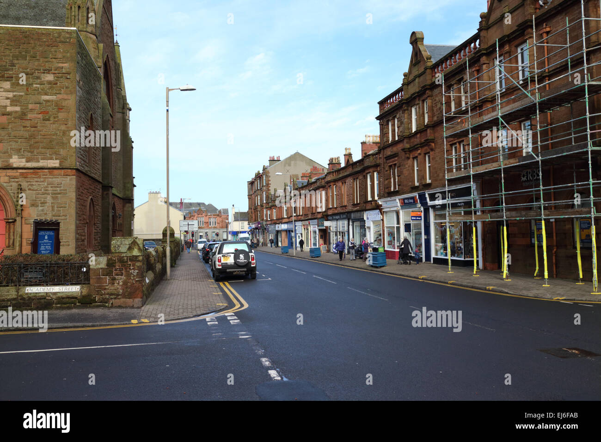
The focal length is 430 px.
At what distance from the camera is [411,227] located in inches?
1163

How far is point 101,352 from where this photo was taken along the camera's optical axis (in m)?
7.35

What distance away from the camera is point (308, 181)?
5625 centimetres

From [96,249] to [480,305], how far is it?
18.0m

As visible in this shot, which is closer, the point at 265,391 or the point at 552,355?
the point at 265,391

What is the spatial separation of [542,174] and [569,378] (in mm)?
13286

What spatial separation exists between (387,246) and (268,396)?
1139 inches

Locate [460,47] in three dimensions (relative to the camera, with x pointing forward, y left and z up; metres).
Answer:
(22.88, -8.44, 9.14)

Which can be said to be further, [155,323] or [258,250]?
[258,250]

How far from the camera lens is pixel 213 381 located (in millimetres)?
5609

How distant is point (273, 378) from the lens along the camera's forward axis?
5.72m

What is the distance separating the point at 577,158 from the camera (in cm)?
1507

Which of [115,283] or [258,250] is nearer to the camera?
[115,283]

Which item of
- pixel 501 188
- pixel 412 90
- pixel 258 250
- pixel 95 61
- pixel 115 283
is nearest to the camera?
pixel 115 283

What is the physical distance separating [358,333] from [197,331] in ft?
10.9

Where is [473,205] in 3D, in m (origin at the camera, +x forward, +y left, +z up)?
(19.48, -7.75, 0.69)

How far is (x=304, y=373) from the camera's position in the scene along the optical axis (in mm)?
5902

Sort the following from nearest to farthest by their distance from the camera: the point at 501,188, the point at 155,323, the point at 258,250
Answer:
the point at 155,323 → the point at 501,188 → the point at 258,250

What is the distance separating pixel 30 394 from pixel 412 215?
24031 millimetres

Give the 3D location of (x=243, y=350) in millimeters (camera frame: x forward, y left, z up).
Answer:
(7316, 962, -2177)

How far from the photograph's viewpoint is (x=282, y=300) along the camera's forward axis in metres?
13.4

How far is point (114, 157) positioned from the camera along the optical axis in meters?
30.0

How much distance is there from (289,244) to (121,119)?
38024 millimetres
